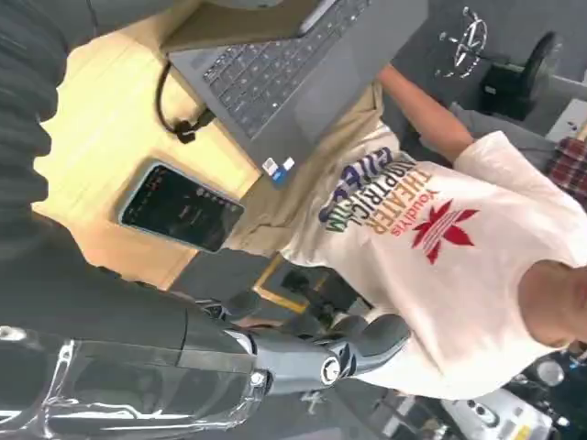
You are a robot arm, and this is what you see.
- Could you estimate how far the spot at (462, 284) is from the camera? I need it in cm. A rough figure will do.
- 64 cm
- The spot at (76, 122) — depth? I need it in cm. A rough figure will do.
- 35 cm
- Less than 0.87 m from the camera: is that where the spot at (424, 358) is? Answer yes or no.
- yes
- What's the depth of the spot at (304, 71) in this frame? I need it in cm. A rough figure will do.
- 49 cm
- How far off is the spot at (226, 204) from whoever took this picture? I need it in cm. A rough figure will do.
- 50 cm
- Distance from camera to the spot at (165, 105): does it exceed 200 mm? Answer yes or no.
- yes
